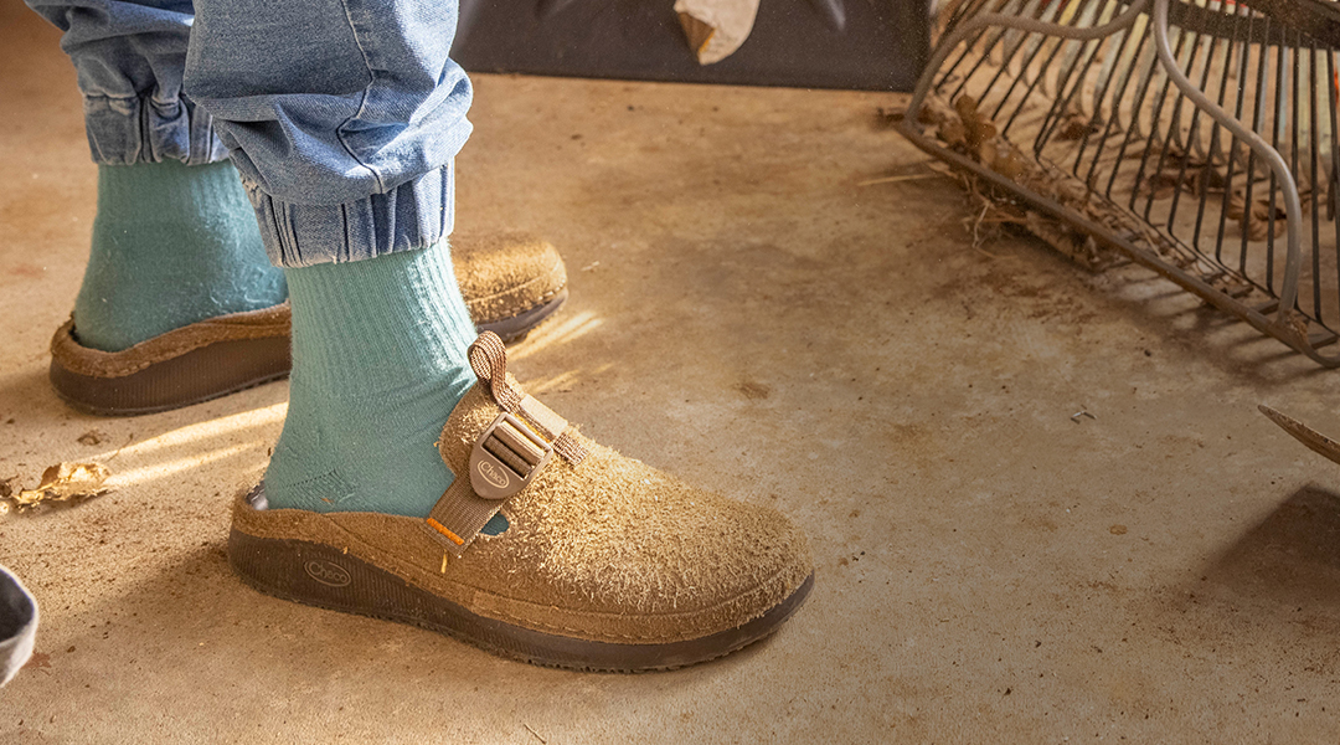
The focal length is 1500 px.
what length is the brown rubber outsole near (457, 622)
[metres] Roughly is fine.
About 0.27m.
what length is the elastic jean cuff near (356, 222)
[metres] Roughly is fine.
About 0.09m.
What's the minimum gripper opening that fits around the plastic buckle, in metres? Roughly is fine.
About 0.03m.
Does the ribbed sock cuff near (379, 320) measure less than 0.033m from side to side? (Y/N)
N.
